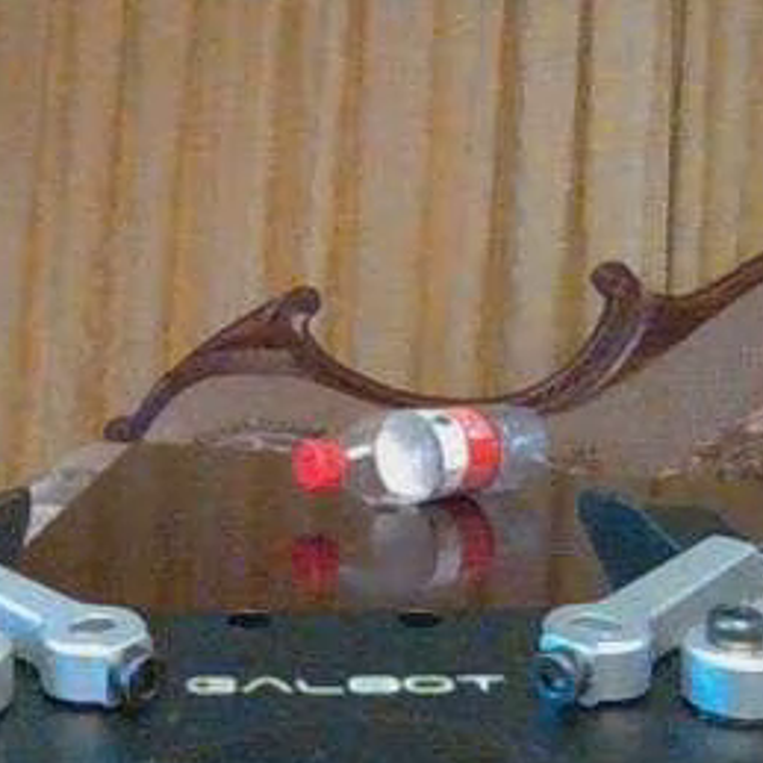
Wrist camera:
the bottle at (405, 455) grasp width	59 millimetres.
the bottle at (405, 455) distance from viewpoint	784 millimetres.
estimated 3D distance, the bottle at (405, 455) to the red cap at (319, 463)	80 millimetres.
